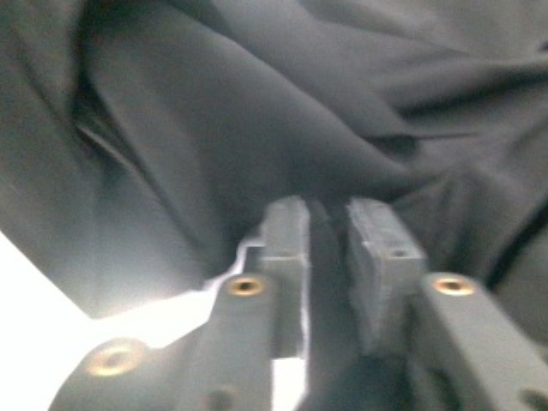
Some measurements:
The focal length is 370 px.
Who's farther from the camera here, the surface at 454,322 or the surface at 240,160? the surface at 240,160
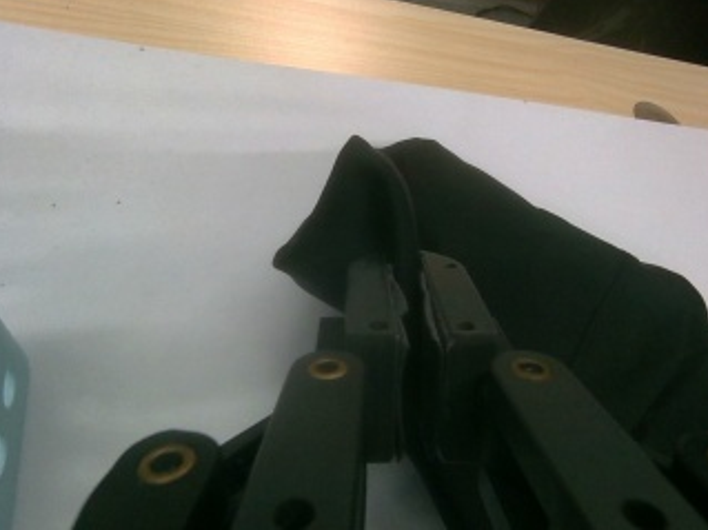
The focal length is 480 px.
Who's farther from the camera here, the surface at 562,65 or the surface at 542,118? the surface at 562,65
